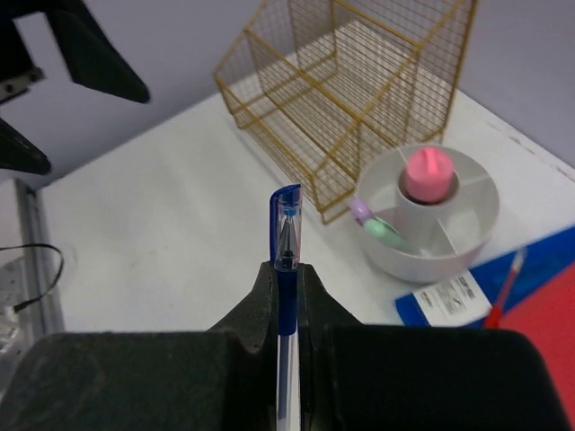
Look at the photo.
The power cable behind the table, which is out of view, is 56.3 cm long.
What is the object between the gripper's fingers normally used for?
It is normally used for writing or drawing.
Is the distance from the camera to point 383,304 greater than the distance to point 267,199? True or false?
False.
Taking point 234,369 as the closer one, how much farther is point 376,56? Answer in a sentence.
Subtracting the depth of point 234,369 from that of point 376,56 gives 598 millimeters.
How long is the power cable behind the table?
56.3 cm
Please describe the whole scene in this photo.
A black gripper is over a white table, with a blue and clear pen between its fingers. Behind it are a gold wire rack and a round white divided container with a pink object in its middle. Flat blue and red items lie on the right, and other dark shapes show at the upper left.
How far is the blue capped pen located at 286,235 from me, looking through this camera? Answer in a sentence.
The z-distance from the camera to the blue capped pen located at 286,235 is 131 millimeters.
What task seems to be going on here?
The gripper seems to be picking up or moving a pen.
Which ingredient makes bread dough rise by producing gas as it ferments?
Yeast
